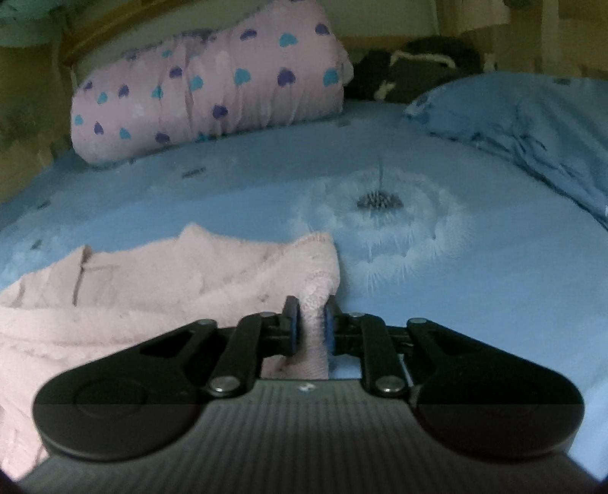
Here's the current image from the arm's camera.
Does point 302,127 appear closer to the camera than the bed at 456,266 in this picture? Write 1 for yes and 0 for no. 0
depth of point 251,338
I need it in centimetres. 7.9
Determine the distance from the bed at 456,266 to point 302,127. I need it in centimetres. 55.8
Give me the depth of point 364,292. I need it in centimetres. 18.2
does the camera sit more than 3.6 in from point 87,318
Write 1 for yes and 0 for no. 1
